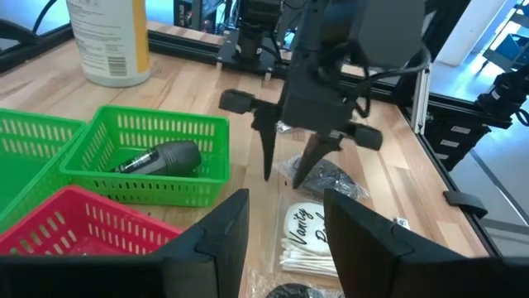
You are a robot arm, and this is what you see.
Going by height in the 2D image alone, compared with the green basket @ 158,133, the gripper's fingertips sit lower.
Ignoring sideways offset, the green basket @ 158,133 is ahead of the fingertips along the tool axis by 23.1 cm.
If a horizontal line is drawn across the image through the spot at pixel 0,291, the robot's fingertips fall above it.
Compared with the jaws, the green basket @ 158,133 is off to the left.
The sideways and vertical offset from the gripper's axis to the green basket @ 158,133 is 14.9 cm left and 4.0 cm down.
